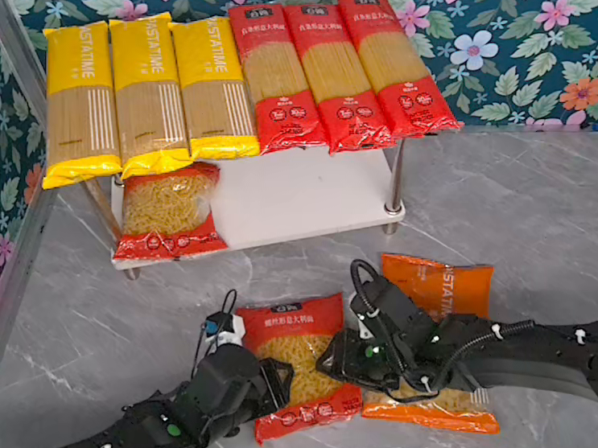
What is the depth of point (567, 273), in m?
1.024
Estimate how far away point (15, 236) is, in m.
1.133
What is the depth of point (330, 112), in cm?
73.7
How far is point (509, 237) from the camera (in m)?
1.076
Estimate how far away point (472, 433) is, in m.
0.832
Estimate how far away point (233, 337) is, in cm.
80.9
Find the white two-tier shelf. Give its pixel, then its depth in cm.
(263, 200), 102.4 cm
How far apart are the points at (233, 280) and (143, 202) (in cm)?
20.0
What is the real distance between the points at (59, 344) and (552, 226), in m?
0.878
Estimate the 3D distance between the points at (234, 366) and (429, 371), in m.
0.221
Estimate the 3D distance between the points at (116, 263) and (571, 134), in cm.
93.8
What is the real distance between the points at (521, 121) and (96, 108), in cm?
88.4
